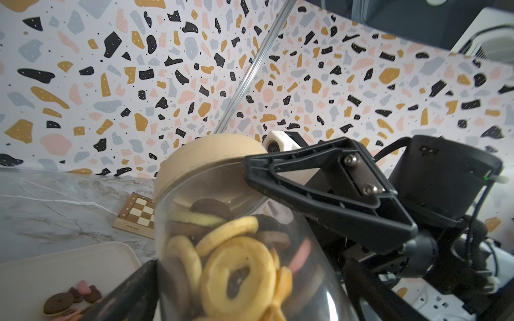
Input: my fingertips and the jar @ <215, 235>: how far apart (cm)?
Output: Around 3 centimetres
